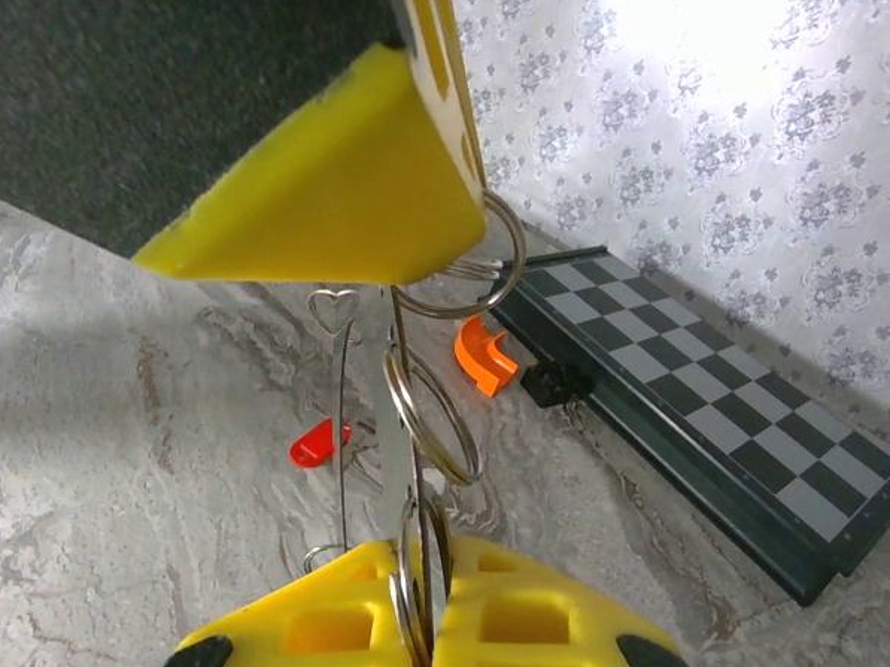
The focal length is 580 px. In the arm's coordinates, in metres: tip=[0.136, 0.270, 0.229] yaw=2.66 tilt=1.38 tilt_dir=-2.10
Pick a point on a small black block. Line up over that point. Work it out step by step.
Small black block: pixel (555, 384)
Going straight down, the gripper lands: below the picture
Gap right in the picture ≈ 0.159 m
Gap up in the picture ≈ 0.309 m
Picture right, in the arm's axes = (cos(yaw), sin(yaw)) = (cos(2.66), sin(2.66)) = (-0.886, 0.463)
Picture up, in the arm's axes = (-sin(yaw), cos(yaw)) = (-0.463, -0.886)
Move = gap right · picture right + gap up · picture up = 0.159 · (-0.886, 0.463) + 0.309 · (-0.463, -0.886) = (-0.284, -0.200) m
Target = tip + move = (0.136, 0.270) + (-0.284, -0.200) = (-0.148, 0.070) m
Length of the move = √((-0.284)² + (-0.200)²) = 0.347 m
Lined up before the move (within 0.02 m)? 0.347 ≥ 0.02, so no
